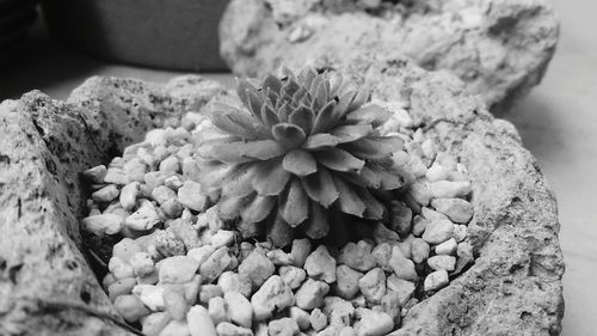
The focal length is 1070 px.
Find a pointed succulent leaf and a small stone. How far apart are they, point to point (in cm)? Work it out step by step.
Pointed succulent leaf: pixel (339, 160), depth ~ 31.7 cm
Small stone: pixel (271, 298), depth ~ 31.4 cm
Offset in the image plane ~ 4.5 cm
Depth offset = 31.7 - 31.4 = 0.3 cm
Straight-line distance = sqrt(offset in the image plane**2 + depth offset**2) = sqrt(4.5**2 + 0.3**2) = 4.5 cm
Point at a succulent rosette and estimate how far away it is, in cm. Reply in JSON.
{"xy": [299, 154], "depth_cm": 31.6}
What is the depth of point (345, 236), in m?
0.33
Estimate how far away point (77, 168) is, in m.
0.35
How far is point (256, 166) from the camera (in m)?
0.32
